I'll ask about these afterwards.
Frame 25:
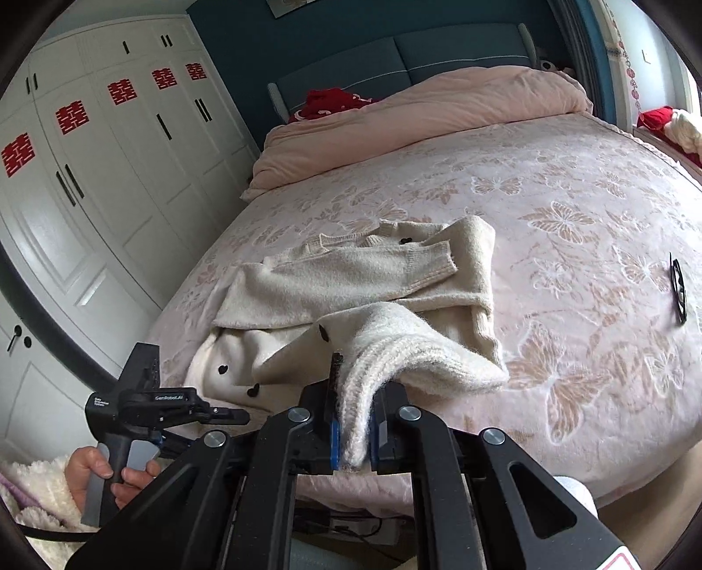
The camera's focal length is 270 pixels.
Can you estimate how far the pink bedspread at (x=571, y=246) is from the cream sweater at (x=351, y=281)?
354 millimetres.
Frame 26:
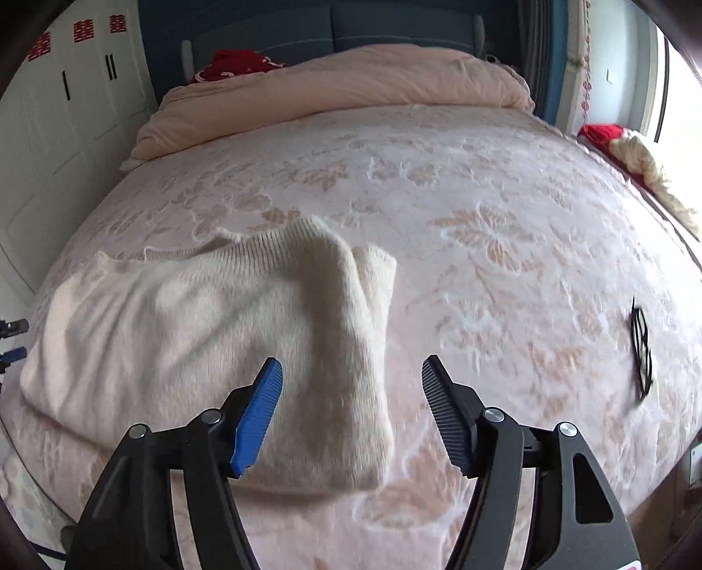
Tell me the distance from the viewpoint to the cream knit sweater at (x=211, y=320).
223 millimetres.
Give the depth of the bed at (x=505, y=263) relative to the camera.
278 millimetres.
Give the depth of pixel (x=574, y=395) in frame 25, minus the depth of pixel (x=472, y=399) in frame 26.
106 millimetres.
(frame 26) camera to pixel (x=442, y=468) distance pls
155 millimetres.
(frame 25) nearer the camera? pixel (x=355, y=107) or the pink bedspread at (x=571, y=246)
The pink bedspread at (x=571, y=246).
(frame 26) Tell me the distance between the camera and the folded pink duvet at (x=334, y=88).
741 millimetres.
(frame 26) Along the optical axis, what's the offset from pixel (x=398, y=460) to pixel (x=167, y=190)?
355 millimetres.
